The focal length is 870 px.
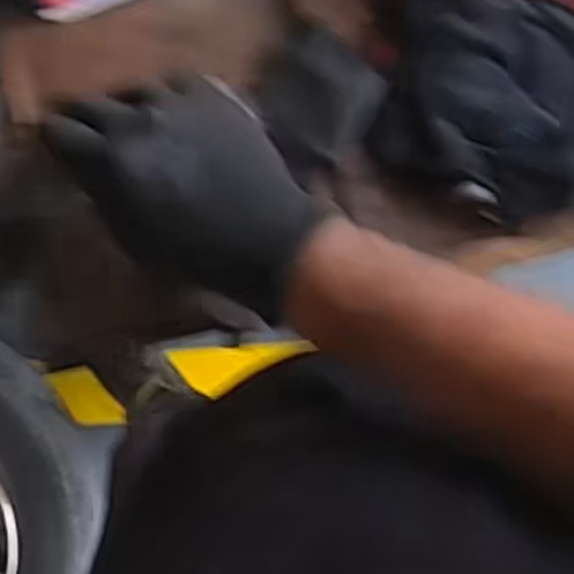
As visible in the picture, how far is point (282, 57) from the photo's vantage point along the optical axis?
0.542m

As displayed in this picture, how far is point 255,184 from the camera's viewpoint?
1.378ft

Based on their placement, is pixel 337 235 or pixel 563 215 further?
pixel 563 215

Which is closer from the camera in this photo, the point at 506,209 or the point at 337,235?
the point at 337,235

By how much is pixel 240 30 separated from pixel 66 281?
194 millimetres

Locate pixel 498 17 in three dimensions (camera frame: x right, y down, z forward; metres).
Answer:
(0.129, -0.165, 0.524)

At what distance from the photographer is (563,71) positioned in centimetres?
53.1

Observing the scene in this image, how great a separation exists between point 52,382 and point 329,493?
1011 millimetres

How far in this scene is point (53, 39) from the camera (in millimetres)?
540

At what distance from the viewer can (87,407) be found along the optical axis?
1.317m

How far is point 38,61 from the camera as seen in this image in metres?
0.538

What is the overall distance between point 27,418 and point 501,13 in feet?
2.947

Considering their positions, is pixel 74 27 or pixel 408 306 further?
pixel 74 27

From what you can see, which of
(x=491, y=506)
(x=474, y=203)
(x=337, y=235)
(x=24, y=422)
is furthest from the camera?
(x=24, y=422)

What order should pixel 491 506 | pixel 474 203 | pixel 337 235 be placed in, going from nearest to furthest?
pixel 491 506 → pixel 337 235 → pixel 474 203

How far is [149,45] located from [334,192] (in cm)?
15.3

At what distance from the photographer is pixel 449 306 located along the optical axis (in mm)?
376

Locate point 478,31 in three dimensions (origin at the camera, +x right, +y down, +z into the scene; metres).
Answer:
(0.117, -0.156, 0.526)

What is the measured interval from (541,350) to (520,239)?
17.9cm

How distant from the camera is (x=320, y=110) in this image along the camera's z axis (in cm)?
54.1

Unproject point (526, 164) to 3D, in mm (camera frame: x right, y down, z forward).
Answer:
(145, -75, 535)

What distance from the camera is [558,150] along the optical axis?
0.536 m

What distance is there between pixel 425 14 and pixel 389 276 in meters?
0.216
